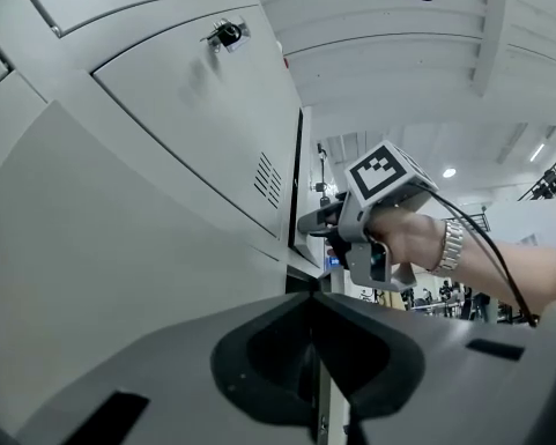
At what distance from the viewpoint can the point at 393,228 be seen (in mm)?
162

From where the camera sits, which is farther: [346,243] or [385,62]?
[385,62]

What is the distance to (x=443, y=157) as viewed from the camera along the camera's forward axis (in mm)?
4074

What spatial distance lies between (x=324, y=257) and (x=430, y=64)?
5.773ft

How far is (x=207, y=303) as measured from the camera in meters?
0.125

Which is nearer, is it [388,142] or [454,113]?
[388,142]

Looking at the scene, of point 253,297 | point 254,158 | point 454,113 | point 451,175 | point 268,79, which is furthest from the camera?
point 451,175

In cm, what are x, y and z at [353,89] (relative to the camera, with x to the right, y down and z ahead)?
(62.0, -115.4, 117.8)

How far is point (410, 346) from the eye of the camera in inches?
1.76

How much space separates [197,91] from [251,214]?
0.131m

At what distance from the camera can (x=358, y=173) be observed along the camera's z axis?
0.588 ft

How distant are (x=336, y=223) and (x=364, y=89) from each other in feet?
5.322

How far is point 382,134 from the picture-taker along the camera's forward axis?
13.320 ft

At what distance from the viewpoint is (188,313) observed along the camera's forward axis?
109 mm

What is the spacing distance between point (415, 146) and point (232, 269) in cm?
623.3

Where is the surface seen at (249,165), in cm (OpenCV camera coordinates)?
(-3.4, -6.5, 19.7)

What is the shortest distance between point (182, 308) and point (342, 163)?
5524mm

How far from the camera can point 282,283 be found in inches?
9.79

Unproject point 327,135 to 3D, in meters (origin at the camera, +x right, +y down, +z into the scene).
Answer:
(0.432, -0.780, 1.410)

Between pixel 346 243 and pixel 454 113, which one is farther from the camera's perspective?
pixel 454 113

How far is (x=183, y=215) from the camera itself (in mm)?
115

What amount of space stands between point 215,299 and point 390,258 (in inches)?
6.70

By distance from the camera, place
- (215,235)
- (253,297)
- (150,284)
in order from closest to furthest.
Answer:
(150,284) → (215,235) → (253,297)
